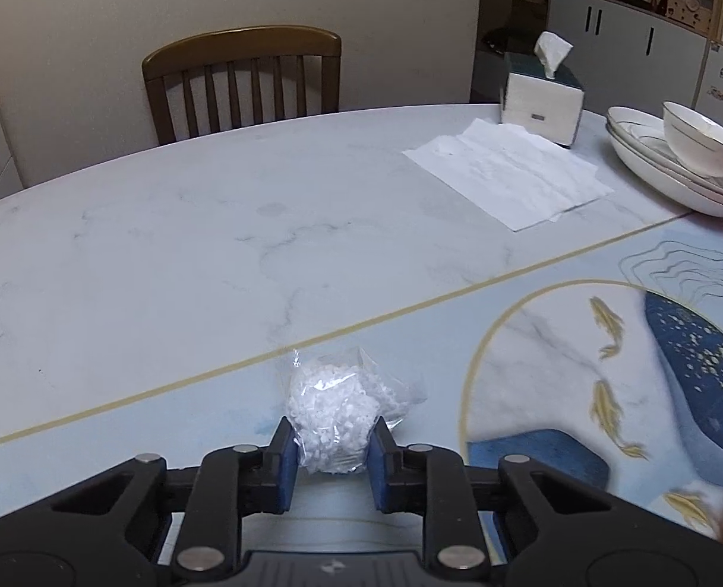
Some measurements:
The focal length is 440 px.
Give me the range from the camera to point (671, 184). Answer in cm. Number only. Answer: 35.3
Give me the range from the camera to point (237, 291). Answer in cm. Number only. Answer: 25.6
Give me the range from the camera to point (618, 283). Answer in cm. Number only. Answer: 27.9
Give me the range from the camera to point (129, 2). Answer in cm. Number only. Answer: 72.8
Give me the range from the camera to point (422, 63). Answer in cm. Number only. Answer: 116.9
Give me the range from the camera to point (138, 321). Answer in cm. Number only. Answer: 23.4
